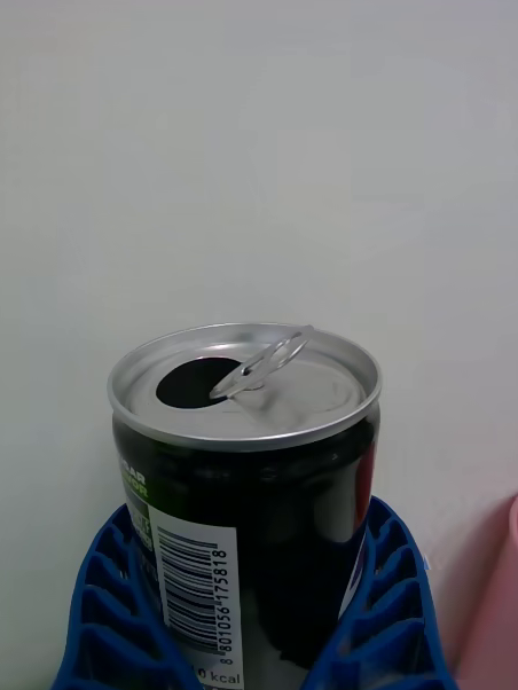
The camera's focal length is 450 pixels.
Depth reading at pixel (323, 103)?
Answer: 0.186 meters
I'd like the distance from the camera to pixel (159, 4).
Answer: 0.170 meters
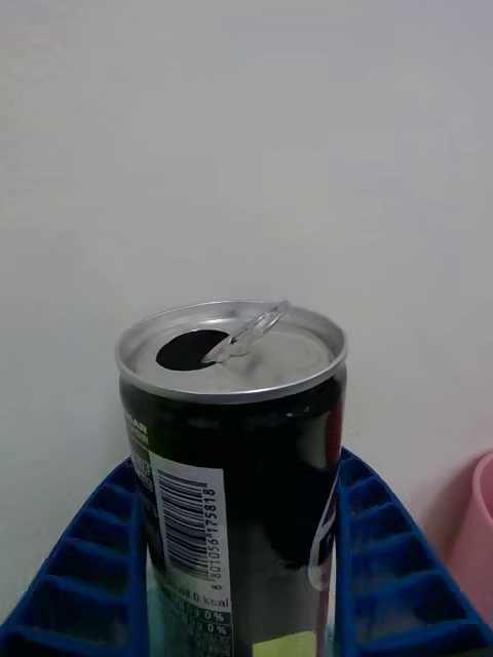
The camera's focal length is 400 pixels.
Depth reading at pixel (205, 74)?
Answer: 0.167 meters
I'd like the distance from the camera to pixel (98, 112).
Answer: 0.163 meters
